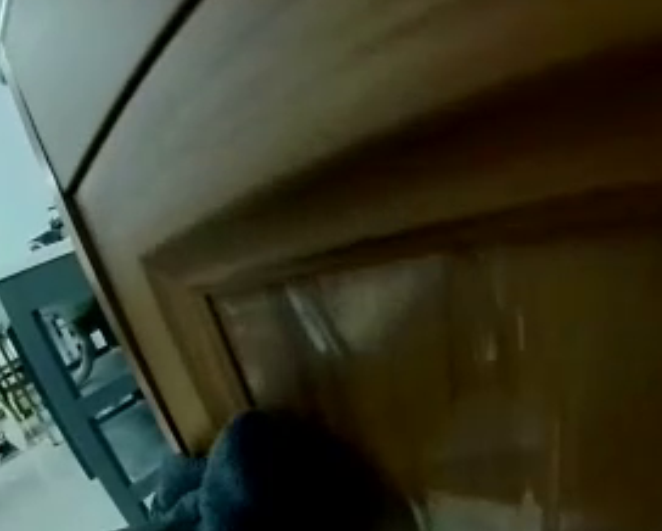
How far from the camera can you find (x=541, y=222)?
44 millimetres

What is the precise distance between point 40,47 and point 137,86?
58 millimetres

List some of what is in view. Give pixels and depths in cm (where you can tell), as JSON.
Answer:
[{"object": "cloth", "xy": [271, 502], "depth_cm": 7.7}, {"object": "wooden cabinet door", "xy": [599, 347]}]

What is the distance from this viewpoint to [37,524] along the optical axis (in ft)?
2.654

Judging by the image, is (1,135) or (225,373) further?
(1,135)

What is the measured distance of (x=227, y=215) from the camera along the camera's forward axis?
7.0 centimetres

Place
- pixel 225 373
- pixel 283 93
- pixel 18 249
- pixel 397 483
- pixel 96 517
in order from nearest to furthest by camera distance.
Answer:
pixel 283 93 → pixel 397 483 → pixel 225 373 → pixel 96 517 → pixel 18 249

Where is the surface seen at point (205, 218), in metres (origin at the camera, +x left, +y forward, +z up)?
(0.025, 0.074, 0.010)

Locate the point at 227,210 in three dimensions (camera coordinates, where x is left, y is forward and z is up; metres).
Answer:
(0.019, 0.069, 0.011)

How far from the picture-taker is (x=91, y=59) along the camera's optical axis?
0.075 m

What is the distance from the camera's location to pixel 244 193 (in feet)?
0.213

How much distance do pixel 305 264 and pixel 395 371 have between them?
0.99 inches

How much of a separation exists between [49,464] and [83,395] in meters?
1.259

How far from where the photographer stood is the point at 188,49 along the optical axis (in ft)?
0.192

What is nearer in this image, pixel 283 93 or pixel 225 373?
pixel 283 93

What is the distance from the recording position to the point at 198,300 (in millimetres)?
92

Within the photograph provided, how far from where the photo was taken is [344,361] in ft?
0.235

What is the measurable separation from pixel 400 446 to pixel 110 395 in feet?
2.645
